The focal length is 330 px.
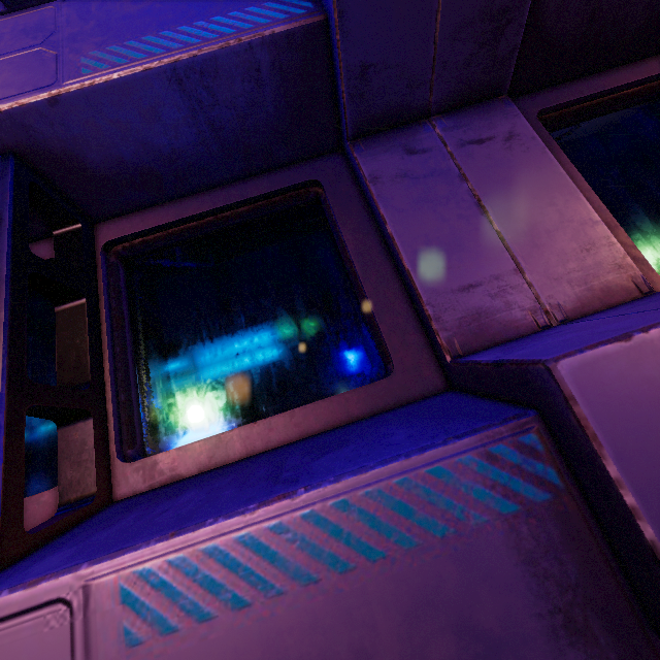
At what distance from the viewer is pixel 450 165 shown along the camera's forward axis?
1576mm

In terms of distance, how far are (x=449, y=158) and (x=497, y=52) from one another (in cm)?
52

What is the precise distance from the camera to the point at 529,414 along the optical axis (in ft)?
2.59

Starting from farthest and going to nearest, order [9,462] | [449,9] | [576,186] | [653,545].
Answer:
[576,186]
[449,9]
[9,462]
[653,545]

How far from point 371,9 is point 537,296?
4.30 ft

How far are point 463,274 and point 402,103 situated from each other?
92cm

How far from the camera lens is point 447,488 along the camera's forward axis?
2.44 ft

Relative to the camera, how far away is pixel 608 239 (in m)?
1.38

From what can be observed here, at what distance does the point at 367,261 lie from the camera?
1.57m

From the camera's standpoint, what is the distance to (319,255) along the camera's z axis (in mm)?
1805

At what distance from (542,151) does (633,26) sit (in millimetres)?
964

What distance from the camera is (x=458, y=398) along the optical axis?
1.14 m

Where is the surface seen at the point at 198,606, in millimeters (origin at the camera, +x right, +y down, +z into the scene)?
(-280, 590, 703)

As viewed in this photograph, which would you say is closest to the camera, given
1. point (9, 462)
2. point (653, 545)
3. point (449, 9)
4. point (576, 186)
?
point (653, 545)

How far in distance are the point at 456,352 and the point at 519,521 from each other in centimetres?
65

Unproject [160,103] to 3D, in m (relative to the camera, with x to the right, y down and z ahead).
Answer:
(-0.74, -0.99, 1.44)

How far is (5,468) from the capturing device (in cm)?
98

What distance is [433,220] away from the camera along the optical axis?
4.85ft

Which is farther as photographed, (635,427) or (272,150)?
(272,150)

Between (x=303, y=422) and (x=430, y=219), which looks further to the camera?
(x=430, y=219)

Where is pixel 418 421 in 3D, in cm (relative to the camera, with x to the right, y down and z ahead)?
(27, 28, 102)

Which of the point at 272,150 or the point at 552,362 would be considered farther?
the point at 272,150

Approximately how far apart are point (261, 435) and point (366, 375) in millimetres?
547
